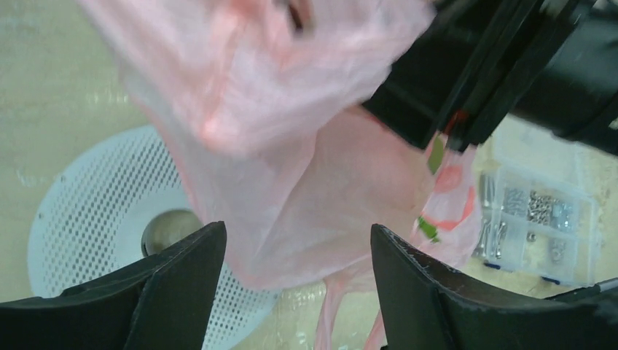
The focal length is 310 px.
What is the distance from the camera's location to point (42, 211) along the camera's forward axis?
22.7 centimetres

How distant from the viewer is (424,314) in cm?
7.9

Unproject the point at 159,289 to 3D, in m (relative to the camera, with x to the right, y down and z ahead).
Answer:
(-0.041, 0.030, 0.083)

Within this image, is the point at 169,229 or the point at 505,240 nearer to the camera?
the point at 169,229

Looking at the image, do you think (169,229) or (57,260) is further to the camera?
(169,229)

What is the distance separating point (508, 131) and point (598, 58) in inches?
15.84

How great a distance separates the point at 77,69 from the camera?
300mm

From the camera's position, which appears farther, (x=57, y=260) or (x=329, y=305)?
(x=329, y=305)

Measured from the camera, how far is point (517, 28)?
118mm

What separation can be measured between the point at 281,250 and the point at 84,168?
168 mm

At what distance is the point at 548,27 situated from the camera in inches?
4.47

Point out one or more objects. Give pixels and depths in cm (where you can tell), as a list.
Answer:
- bag (314, 182)
- disc (81, 218): 23.4 cm

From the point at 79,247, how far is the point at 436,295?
26.1cm

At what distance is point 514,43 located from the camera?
127 mm

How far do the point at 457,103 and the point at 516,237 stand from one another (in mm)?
402

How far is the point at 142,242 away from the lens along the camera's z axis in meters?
0.252

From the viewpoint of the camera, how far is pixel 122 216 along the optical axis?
0.801 feet

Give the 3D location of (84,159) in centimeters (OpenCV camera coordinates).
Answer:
(-17.5, -1.4, 23.7)
